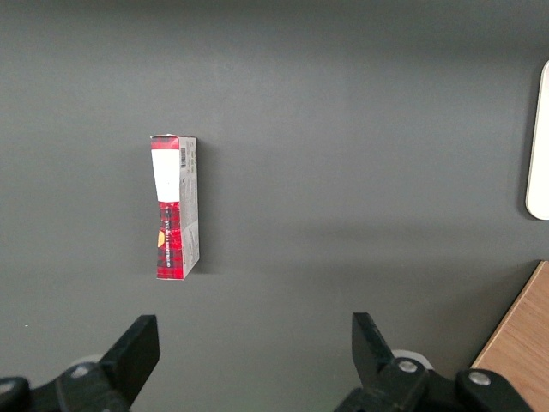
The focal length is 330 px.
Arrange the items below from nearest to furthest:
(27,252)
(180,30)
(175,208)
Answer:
1. (175,208)
2. (180,30)
3. (27,252)

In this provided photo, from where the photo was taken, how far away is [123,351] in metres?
0.11

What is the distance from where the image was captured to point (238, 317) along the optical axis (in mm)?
589

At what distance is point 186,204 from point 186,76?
0.20m

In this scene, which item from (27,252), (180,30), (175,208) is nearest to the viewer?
(175,208)

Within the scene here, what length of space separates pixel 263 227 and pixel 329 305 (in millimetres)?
184

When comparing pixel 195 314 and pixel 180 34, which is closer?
pixel 180 34

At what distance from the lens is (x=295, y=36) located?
1.631 ft

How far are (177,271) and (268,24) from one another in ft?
1.27

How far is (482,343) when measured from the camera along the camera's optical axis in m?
0.60

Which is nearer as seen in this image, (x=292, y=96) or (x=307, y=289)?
(x=292, y=96)

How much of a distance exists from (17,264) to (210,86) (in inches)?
17.73

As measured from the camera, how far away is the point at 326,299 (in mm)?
584

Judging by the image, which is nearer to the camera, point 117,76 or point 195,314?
point 117,76

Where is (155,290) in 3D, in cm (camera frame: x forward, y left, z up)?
(57.8, 21.1, -13.9)

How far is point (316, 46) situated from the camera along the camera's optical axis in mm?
500

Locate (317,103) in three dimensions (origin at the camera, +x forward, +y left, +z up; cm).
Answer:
(51.7, -6.4, 16.6)

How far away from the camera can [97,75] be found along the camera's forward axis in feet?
1.67

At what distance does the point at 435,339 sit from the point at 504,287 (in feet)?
0.49

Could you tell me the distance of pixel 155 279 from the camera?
1.931ft

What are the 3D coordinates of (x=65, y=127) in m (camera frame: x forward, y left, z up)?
(0.522, 0.334, 0.131)

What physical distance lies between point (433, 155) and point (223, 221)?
14.08 inches

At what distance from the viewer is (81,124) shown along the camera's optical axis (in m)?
0.52
